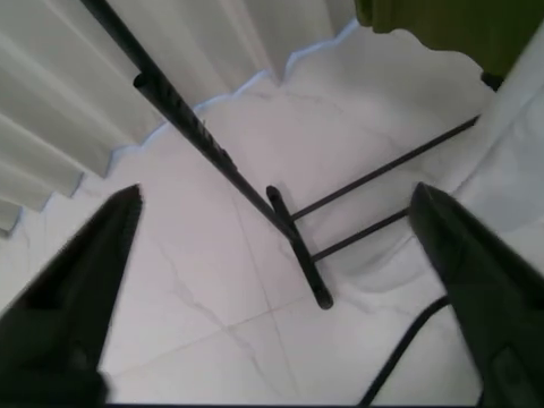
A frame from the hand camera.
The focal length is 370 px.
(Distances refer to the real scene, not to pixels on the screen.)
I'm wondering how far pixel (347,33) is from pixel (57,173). 124cm
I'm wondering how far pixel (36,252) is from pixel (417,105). 153cm
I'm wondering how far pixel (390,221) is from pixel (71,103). 110cm
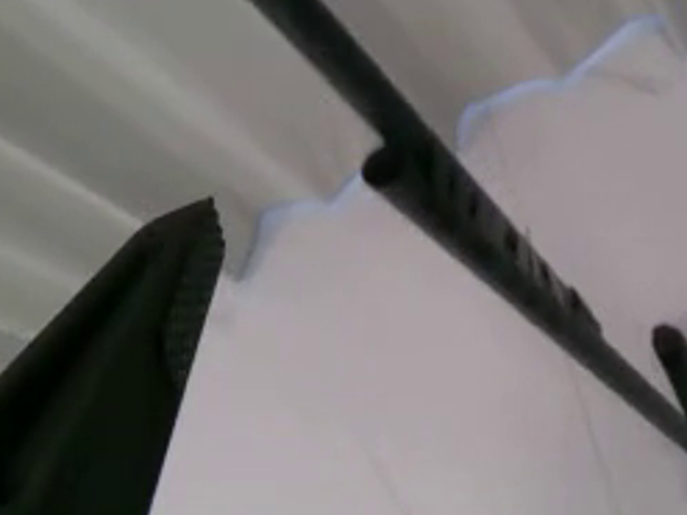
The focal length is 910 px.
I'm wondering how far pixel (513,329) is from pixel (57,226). 69cm
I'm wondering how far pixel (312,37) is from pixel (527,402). 89cm
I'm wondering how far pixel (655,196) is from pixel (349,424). 54cm
